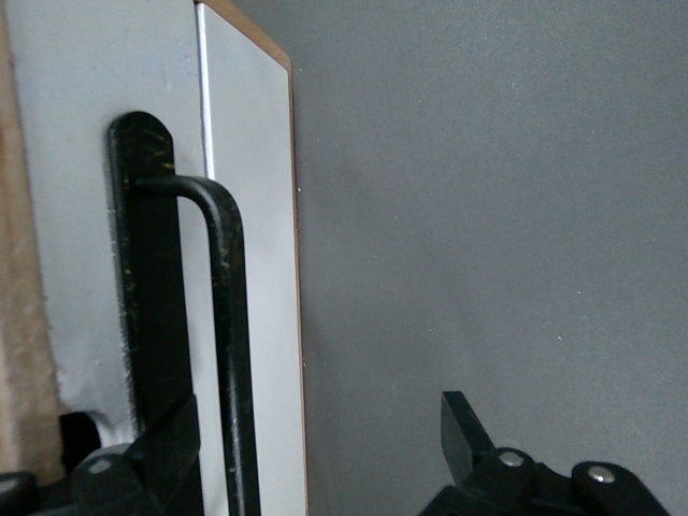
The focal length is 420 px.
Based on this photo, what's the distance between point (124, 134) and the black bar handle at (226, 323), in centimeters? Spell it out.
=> Seven centimetres.
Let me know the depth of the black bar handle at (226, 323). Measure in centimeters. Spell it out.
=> Thirteen centimetres.
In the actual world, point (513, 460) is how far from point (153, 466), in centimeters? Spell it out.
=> Ten centimetres.
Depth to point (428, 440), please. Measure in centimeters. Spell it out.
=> Thirty centimetres.
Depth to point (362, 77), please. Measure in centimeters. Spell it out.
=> Twenty-seven centimetres.
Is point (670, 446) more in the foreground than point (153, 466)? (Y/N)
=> N.
